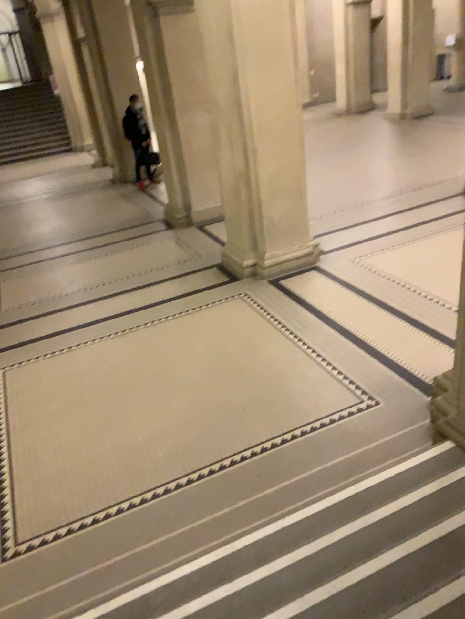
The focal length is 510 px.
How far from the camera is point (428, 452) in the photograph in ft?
10.6

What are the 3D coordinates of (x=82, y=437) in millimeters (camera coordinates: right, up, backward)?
(-1139, -1033, -3918)

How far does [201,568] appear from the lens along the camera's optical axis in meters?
2.64

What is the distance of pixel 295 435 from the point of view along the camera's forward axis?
12.1 feet

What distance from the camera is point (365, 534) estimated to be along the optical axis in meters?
2.48

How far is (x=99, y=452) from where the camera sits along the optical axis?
3.75 metres

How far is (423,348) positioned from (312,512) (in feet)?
7.05

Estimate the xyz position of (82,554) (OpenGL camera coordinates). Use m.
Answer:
(-0.87, -1.46, -2.98)

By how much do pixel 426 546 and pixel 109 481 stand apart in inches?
82.7

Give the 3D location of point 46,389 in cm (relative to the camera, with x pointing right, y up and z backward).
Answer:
(-166, -78, -460)

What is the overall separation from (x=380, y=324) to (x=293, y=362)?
953 mm

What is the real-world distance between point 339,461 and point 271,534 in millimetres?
831

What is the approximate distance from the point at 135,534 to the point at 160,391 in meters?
1.45

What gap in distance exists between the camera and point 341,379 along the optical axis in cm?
417

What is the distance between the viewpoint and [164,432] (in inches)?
153

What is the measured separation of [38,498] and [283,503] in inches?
64.0

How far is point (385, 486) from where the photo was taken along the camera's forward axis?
9.48 ft

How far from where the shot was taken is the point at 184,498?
3287mm
